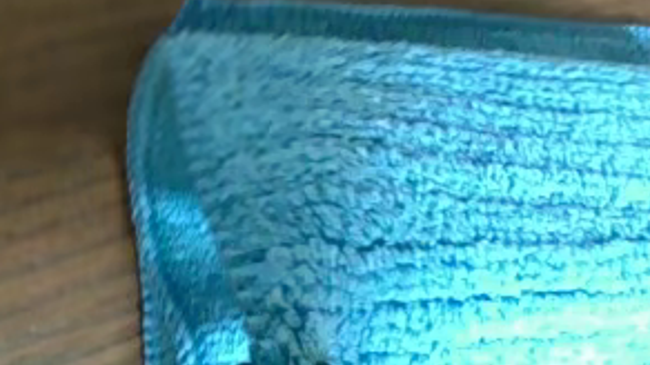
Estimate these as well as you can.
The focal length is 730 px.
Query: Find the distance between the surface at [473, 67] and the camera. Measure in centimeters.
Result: 17.1
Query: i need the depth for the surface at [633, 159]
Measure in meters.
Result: 0.192
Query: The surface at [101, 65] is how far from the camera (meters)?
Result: 0.135
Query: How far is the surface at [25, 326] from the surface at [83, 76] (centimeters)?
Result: 4.7
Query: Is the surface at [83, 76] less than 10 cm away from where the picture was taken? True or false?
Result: false
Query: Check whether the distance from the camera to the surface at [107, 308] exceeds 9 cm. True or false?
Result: true
